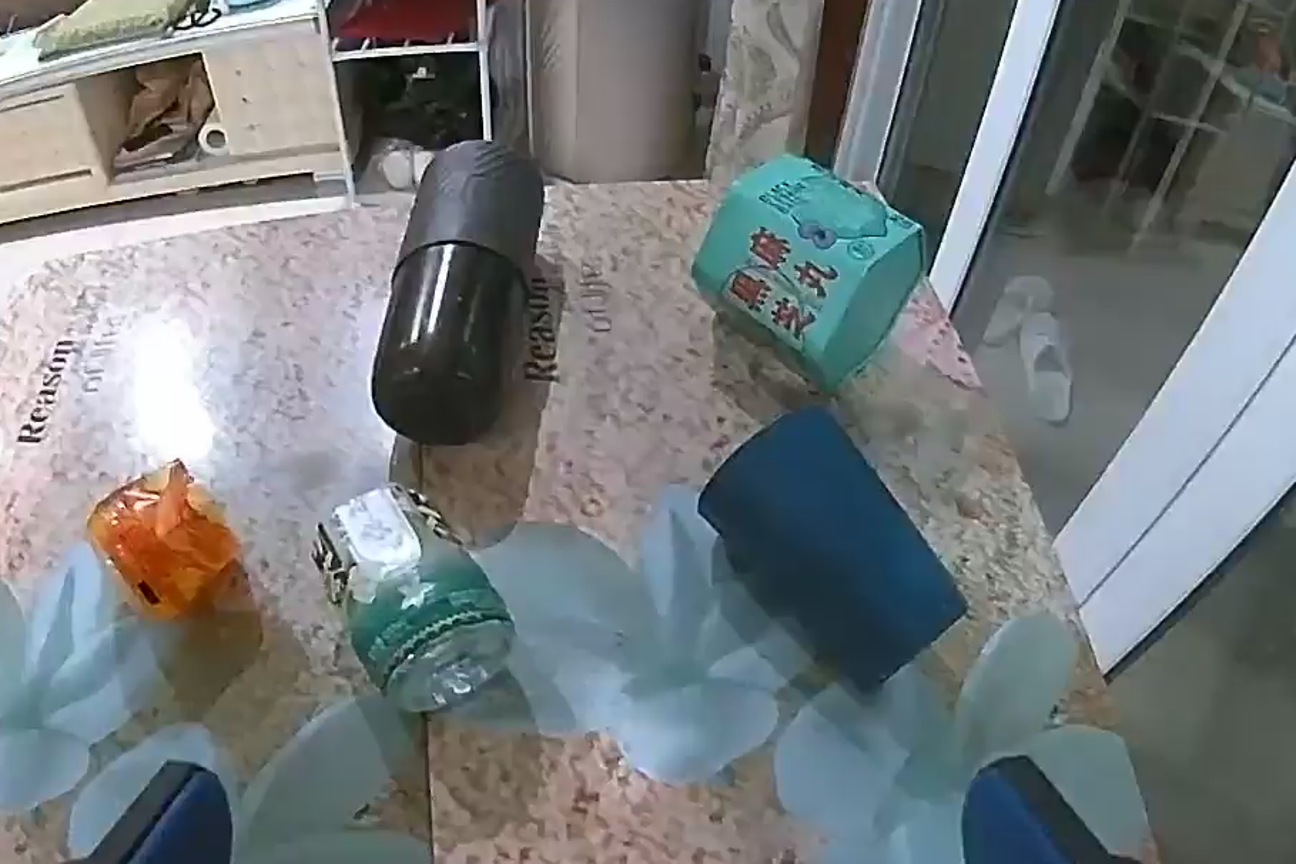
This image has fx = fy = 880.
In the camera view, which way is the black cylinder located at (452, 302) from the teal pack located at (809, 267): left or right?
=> left
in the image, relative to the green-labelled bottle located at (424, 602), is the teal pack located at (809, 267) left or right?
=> right
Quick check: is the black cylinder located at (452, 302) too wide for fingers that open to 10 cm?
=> no
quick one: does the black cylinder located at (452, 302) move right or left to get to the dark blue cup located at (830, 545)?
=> right
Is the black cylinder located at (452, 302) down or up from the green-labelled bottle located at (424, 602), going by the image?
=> up
